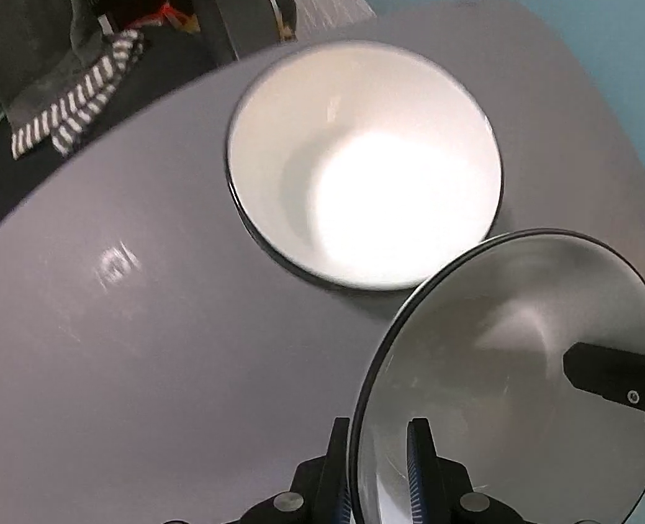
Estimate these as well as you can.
* **depth at the spot at (x=120, y=372) (cm):** 19
* **depth reading for the spot at (x=267, y=310) (cm):** 20
* **the spot at (x=632, y=166) distance from lens (cm):** 25
* **the spot at (x=352, y=434) depth value (cm):** 9
* **direct distance the spot at (x=267, y=310)–the spot at (x=349, y=152) (cm):** 9
* **spatial distance the spot at (x=352, y=434) to the spot at (x=632, y=166) (cm):** 33
* **the spot at (x=416, y=246) depth from viewpoint (cm):** 18
* **viewer distance to the spot at (x=349, y=152) (cm):** 19
